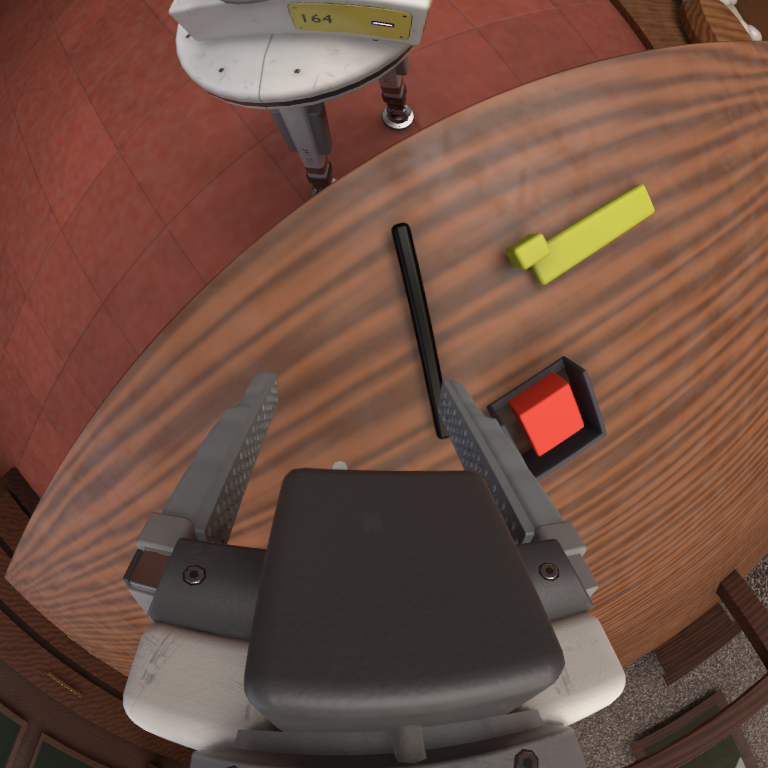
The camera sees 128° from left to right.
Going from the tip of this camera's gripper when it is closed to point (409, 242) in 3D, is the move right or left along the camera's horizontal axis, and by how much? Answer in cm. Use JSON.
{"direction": "right", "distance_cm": 3.0}

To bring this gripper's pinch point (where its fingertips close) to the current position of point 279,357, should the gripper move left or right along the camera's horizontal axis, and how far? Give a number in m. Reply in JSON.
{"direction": "left", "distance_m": 0.073}

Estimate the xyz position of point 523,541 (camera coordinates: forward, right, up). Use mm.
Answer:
(80, 37, -42)

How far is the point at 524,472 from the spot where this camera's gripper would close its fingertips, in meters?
0.091

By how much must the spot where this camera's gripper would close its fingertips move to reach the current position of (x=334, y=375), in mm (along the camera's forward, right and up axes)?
(110, -28, 11)

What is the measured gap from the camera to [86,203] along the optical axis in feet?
2.725

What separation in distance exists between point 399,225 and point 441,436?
0.566 ft

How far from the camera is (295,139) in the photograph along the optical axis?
49.5 cm

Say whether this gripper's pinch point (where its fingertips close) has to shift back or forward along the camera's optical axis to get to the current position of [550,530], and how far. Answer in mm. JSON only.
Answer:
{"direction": "back", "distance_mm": 91}

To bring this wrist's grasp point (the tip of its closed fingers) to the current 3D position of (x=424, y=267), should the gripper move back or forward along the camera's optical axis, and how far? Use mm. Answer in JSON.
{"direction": "forward", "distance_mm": 79}

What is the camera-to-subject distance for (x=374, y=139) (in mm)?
849

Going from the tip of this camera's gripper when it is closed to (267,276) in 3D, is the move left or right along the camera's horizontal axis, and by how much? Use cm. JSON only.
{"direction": "left", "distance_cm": 7.8}

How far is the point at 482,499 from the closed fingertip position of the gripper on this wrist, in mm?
126

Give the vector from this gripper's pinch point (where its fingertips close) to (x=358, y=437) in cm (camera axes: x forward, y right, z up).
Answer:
(13.2, -1.1, -4.3)

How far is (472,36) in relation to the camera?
690 millimetres

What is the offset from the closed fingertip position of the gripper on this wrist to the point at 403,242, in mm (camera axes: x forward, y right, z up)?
(59, 26, 104)

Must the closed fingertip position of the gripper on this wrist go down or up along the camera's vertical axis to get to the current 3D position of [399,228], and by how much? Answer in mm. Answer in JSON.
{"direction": "up", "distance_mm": 113}

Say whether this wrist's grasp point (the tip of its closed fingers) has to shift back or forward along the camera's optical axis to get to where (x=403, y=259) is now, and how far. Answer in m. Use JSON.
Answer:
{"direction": "forward", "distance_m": 0.064}
